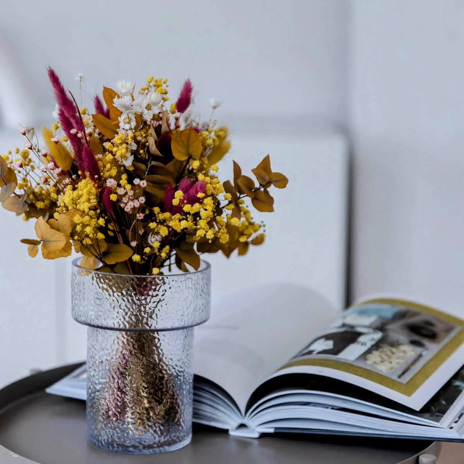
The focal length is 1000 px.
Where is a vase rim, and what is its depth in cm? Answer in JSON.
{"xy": [201, 269], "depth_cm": 112.8}
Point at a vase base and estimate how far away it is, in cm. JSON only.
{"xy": [141, 450], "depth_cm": 110.1}
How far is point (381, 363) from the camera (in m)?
1.20
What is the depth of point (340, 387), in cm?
116.5
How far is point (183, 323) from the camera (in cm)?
109.8
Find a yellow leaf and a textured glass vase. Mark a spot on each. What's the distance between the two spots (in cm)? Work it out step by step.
Yellow leaf: pixel (57, 150), depth ≈ 107.1 cm
Textured glass vase: pixel (140, 355), depth ≈ 108.8 cm
Offset across the image ≈ 23.8 cm
Depth offset = 108.8 - 107.1 = 1.7 cm
Total distance = √(offset across the image² + depth offset²) = √(23.8² + 1.7²) = 23.9 cm
